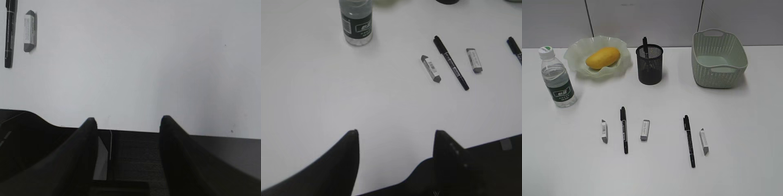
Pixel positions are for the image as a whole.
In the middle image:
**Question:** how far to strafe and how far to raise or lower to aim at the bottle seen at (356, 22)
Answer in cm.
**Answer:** Move the gripper 6.9 centimetres left and 5.9 centimetres up.

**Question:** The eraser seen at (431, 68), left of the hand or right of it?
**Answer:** Right, judging by the image.

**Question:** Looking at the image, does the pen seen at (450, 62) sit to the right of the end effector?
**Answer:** Yes

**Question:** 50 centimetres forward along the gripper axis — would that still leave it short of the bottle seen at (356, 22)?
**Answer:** No

